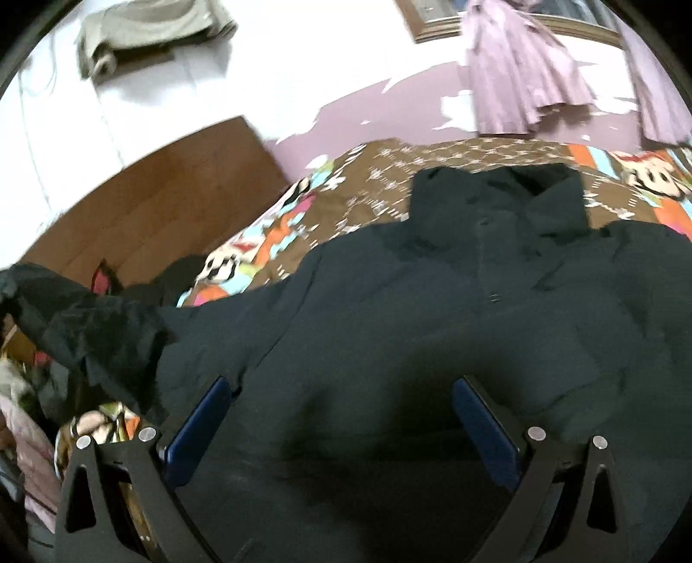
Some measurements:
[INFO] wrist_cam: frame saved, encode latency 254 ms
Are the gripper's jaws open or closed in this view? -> They are open.
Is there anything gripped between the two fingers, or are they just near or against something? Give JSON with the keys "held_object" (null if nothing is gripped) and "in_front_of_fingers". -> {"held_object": null, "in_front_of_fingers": "dark fabric garment"}
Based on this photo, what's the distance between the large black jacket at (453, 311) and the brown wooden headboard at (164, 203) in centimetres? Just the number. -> 98.5
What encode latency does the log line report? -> The log line reports an encode latency of 254 ms.
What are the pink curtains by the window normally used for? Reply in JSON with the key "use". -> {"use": "covering a window to block light and give privacy"}
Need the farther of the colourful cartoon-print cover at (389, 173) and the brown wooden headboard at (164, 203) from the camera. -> brown wooden headboard
